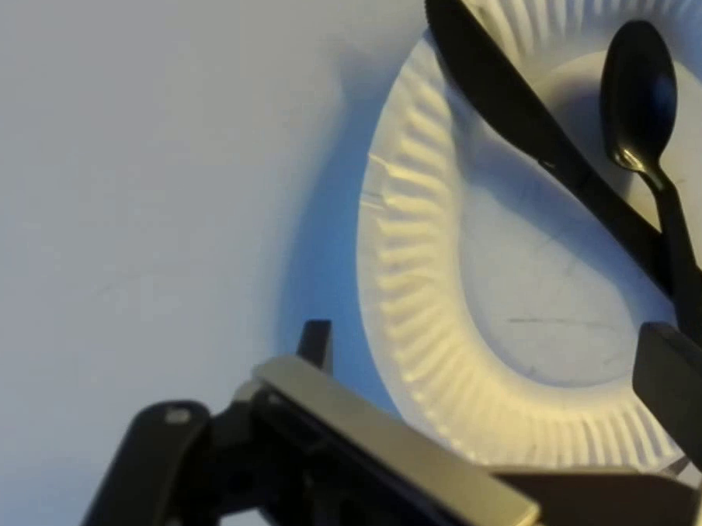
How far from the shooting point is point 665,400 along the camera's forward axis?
5.62 inches

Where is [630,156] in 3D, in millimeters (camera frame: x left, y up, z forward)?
(-107, 41, 212)

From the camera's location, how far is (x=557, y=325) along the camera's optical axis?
9.29 inches

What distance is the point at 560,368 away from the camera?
0.24 meters

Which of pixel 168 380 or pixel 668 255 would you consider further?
pixel 668 255

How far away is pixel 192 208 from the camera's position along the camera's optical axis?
0.605ft

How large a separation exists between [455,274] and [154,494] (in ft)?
0.49

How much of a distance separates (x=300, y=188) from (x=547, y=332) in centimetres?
12.1

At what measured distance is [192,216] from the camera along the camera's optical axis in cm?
18.5

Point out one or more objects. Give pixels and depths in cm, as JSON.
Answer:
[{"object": "black spoon", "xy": [639, 95], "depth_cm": 20.5}, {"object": "black knife", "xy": [524, 122], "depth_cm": 19.2}]

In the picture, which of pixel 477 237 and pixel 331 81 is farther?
pixel 477 237

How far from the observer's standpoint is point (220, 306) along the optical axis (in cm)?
19.5

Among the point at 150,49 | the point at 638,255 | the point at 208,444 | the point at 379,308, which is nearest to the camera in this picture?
the point at 208,444

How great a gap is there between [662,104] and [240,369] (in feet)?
0.60

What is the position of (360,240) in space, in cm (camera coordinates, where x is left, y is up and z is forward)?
(-0.3, 0.7, 18.7)

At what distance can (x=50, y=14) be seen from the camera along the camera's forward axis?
161mm

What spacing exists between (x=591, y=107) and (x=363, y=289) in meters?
0.11

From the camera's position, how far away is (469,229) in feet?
0.70
